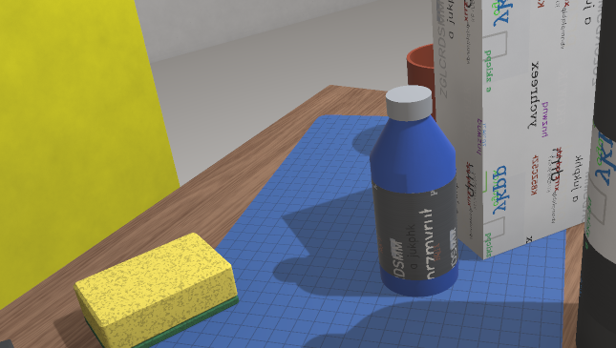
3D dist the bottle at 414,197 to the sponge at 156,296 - 7.4 inches
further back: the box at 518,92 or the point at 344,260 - The point at 344,260
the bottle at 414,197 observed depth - 17.7 inches
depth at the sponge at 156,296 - 18.6 inches
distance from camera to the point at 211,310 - 19.6 inches
